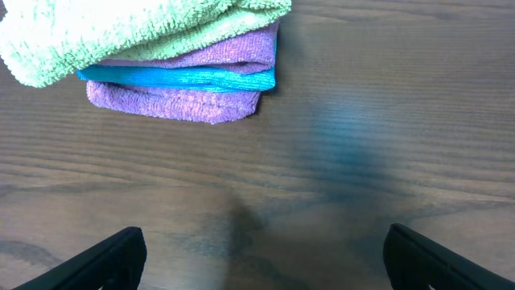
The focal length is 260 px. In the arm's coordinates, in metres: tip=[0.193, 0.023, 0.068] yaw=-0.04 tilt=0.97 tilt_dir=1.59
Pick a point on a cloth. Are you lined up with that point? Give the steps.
Cloth: at (121, 32)
Spot straight below the gripper: (267, 260)
Offset right in the picture ≈ -0.074 m
Offset up in the picture ≈ 0.102 m
Picture right, in the arm's axes = (cos(yaw), sin(yaw)) = (cos(-0.04), sin(-0.04)) = (0.999, -0.040)
Picture up, in the arm's axes = (-sin(yaw), cos(yaw)) = (0.040, 0.999)
Move = offset right * picture right + offset up * picture up = -0.074 * (0.999, -0.040) + 0.102 * (0.040, 0.999) = (-0.070, 0.105) m
New position = tip + move = (0.193, 0.023) + (-0.070, 0.105) = (0.123, 0.128) m
Length of the move = sqrt((-0.070)^2 + 0.105^2) = 0.126 m
Lined up (within 0.02 m)? 0.126 >= 0.02, so no
